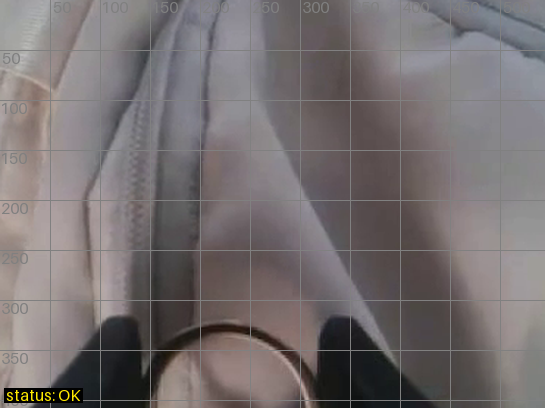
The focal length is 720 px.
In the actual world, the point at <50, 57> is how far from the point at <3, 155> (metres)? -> Approx. 0.022 meters
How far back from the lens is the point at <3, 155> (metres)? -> Approx. 0.145 meters
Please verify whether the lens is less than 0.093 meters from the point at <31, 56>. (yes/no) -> No
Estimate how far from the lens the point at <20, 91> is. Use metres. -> Approx. 0.148 meters
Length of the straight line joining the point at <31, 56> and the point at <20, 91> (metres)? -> Approx. 0.008 meters
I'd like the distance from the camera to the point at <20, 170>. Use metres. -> Approx. 0.147 meters
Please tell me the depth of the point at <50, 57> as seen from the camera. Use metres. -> Approx. 0.147 meters
